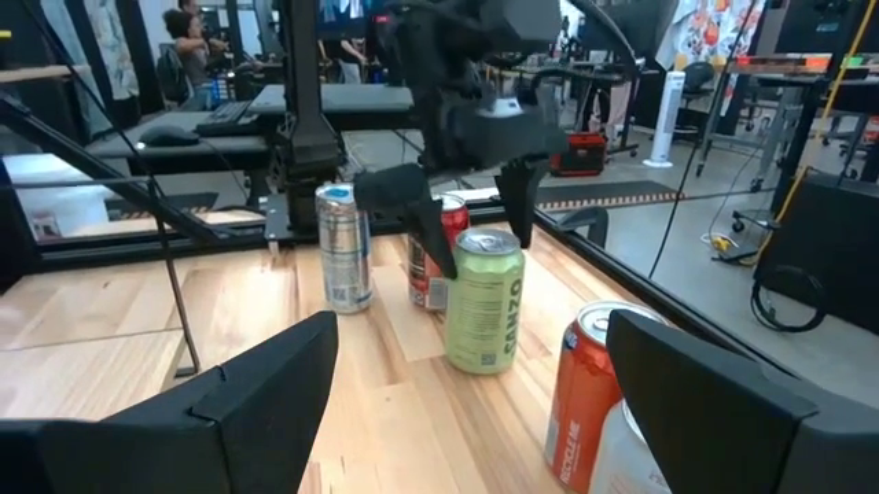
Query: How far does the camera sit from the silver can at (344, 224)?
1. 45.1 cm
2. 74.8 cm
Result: 1.
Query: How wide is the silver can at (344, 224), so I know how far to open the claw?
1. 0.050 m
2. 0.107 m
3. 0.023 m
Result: 1.
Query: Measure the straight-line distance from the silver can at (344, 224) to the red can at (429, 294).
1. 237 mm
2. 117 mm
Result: 2.
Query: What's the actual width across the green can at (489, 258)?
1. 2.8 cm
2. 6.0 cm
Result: 2.
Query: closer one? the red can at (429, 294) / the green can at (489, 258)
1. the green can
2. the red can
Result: 1.
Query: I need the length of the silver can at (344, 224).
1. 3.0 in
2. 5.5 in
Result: 2.
